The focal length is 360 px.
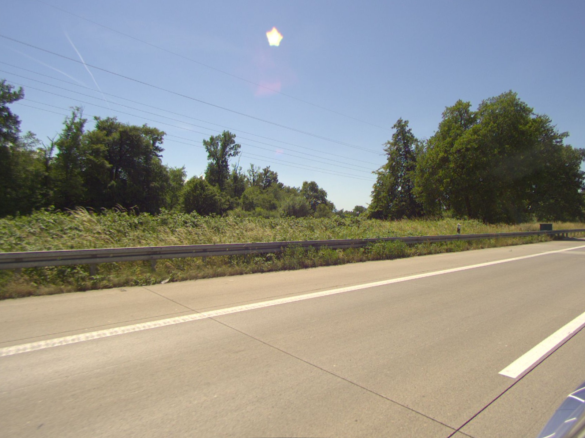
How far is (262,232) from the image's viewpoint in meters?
13.4

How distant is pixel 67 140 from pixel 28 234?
72662mm

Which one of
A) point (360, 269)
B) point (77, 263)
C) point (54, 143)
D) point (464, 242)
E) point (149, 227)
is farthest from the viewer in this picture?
point (54, 143)

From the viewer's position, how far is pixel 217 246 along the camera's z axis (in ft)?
32.3

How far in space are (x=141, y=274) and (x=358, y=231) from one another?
1010 centimetres

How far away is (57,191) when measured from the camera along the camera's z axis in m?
71.5

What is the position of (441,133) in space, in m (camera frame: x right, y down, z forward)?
(15.55, -8.63, 38.14)

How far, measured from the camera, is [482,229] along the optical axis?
2291 cm

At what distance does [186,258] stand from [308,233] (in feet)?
16.1

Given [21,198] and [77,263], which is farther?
[21,198]

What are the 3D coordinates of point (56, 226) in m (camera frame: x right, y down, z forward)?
(-6.14, 0.18, 9.40)

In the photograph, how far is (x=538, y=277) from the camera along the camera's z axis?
918 cm

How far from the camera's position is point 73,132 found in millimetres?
71007

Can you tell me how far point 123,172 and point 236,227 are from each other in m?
74.3

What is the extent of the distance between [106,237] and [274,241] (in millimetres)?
4635

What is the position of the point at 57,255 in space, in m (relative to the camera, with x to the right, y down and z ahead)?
(-4.95, 0.73, 7.59)

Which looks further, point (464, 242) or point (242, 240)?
point (464, 242)

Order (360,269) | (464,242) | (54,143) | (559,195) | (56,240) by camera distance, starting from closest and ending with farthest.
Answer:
(56,240) < (360,269) < (464,242) < (559,195) < (54,143)

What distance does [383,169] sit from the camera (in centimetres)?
5624

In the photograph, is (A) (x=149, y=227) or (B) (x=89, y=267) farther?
(A) (x=149, y=227)

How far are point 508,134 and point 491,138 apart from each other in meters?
4.13

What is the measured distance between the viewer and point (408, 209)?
49059 millimetres

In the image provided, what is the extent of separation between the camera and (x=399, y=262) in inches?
476
